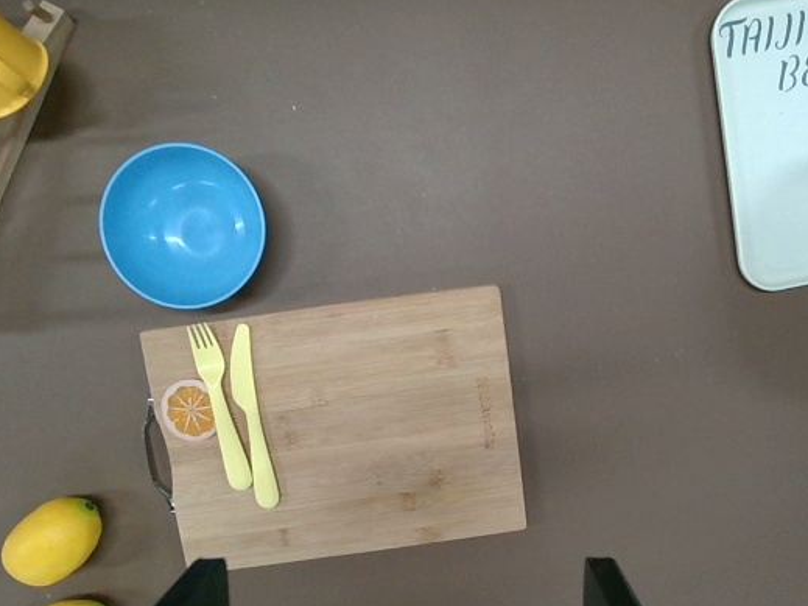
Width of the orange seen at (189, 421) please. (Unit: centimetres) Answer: 4.3 centimeters
